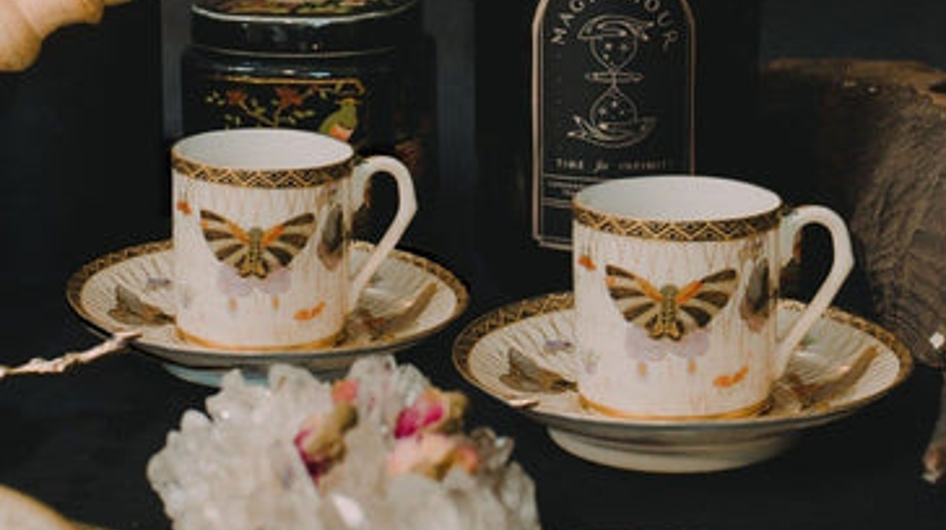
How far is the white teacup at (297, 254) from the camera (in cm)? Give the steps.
Edge pixels: (171, 211), (417, 211)
Actual span: about 7.1 cm
Span in the image = 417 - 171 = 246 px
Focal length: about 3160 px
Distance from the camera = focal length * actual span / span in the image = 3160 * 7.1 / 246 = 91.2 cm
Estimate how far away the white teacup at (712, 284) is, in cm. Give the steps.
Edge pixels: (571, 268), (853, 268)
Actual span: about 7.8 cm
Span in the image = 853 - 571 = 282 px
Distance from the camera = focal length * actual span / span in the image = 3160 * 7.8 / 282 = 87.4 cm
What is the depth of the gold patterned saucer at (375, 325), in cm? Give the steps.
Edge pixels: (64, 295), (467, 307)
Actual span: about 12.3 cm
Span in the image = sqrt((467 - 64)^2 + (307 - 295)^2) = 403 px
Distance from the camera = focal length * actual span / span in the image = 3160 * 12.3 / 403 = 96.4 cm
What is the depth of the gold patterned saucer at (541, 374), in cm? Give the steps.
Edge pixels: (451, 351), (911, 374)
Actual span: about 13.1 cm
Span in the image = sqrt((911 - 451)^2 + (374 - 351)^2) = 461 px
Distance from the camera = focal length * actual span / span in the image = 3160 * 13.1 / 461 = 89.8 cm
